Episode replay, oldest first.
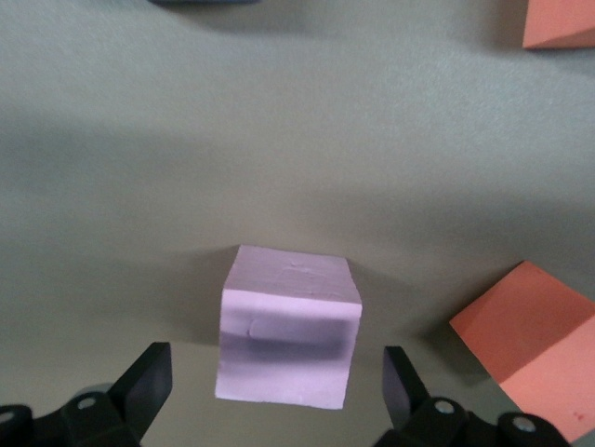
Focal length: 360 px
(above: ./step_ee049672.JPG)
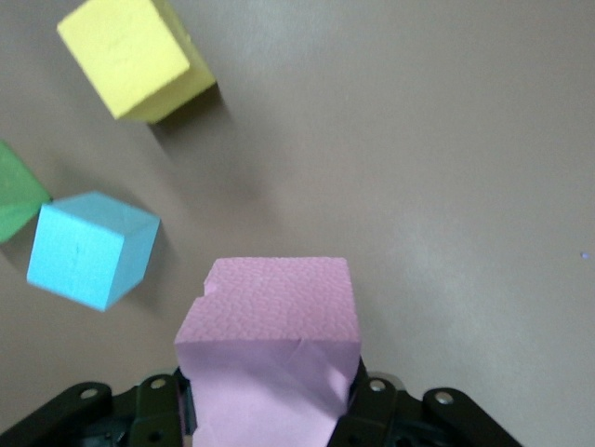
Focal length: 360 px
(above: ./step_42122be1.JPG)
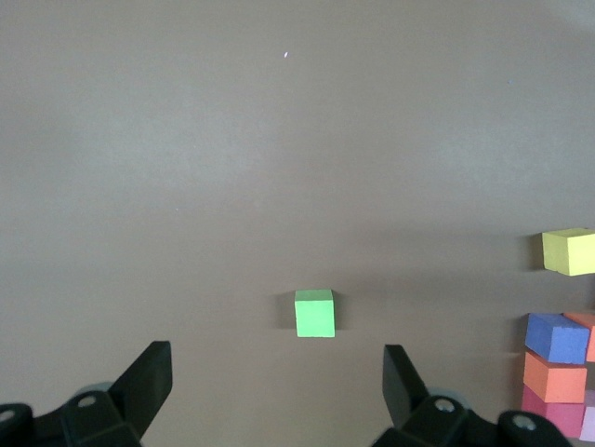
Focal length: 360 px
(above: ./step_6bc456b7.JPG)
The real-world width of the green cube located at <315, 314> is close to 6 centimeters.
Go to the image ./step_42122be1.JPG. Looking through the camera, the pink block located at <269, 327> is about 12 centimeters away.
